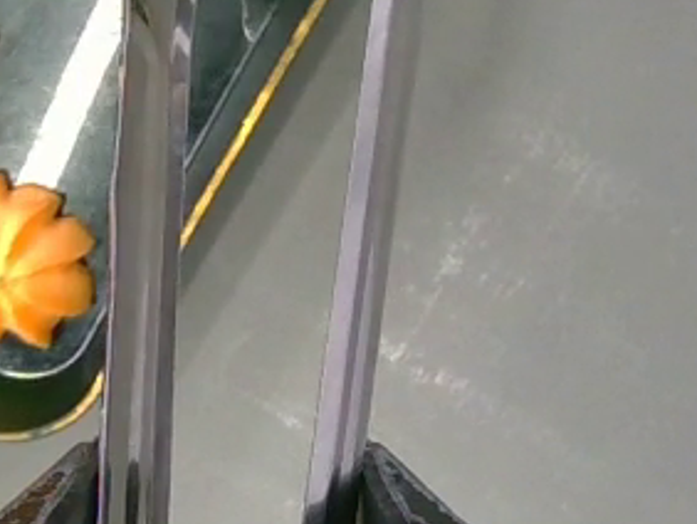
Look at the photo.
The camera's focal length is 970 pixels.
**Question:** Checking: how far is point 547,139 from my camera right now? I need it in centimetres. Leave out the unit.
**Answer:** 24.5

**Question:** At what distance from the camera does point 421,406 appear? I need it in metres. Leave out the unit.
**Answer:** 0.263

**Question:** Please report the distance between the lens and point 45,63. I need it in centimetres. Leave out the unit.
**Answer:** 23.7

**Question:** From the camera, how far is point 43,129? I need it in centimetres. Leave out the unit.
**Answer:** 24.1

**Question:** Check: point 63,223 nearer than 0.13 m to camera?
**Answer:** No

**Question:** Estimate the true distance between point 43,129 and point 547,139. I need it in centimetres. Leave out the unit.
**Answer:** 12.5

